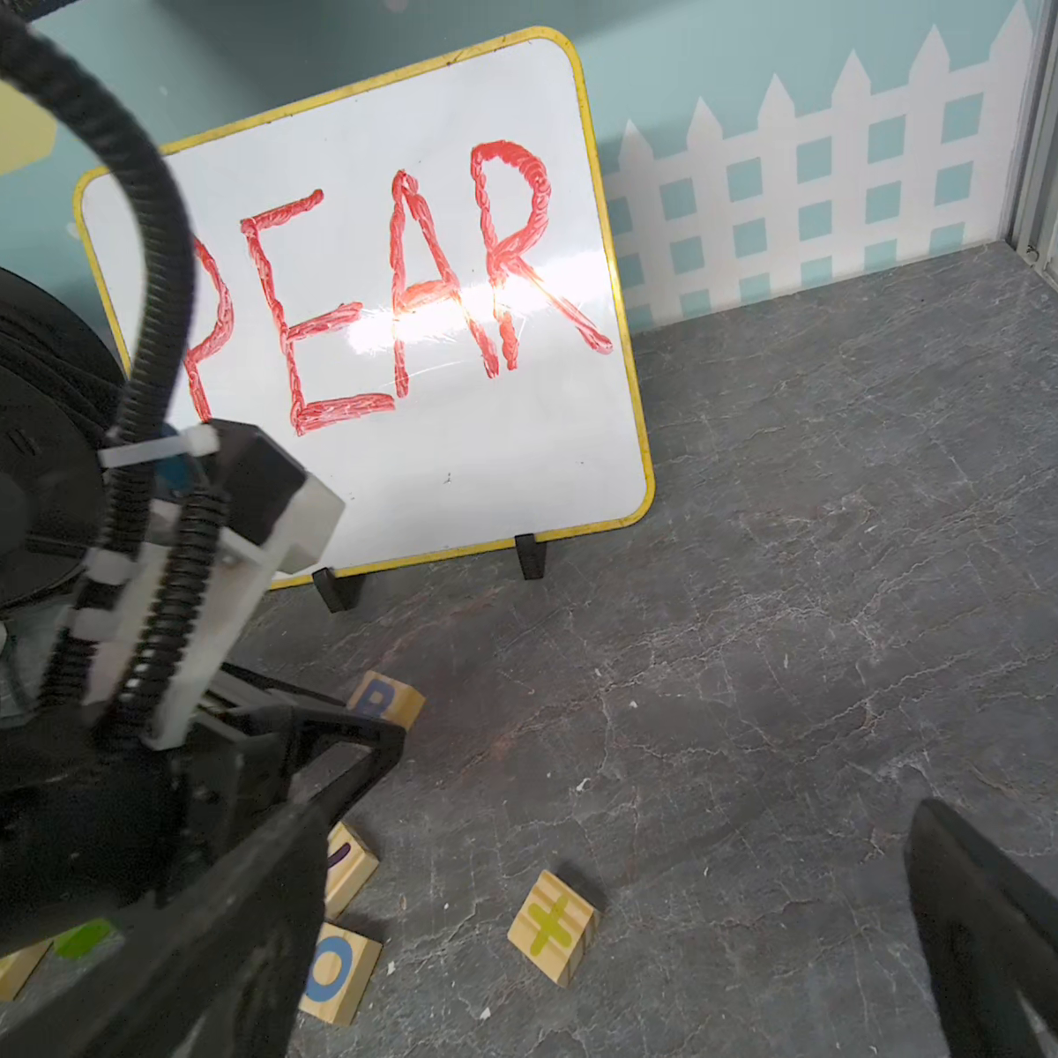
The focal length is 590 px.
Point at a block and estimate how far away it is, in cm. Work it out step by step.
Position in the image: (552, 931)
Endpoints: (520, 910), (586, 946)
Apparent size = sqrt((586 - 520)^2 + (946 - 910)^2) = 75 px
Real size: about 3.3 cm
Distance from the camera = focal length * real size / apparent size = 590 * 3.3 / 75 = 26.0 cm
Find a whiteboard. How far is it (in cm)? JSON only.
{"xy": [481, 438], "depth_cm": 39.9}
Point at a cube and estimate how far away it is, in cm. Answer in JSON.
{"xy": [352, 865], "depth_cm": 30.2}
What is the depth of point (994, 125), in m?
0.504
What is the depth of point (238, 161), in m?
0.379
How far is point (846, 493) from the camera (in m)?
0.392
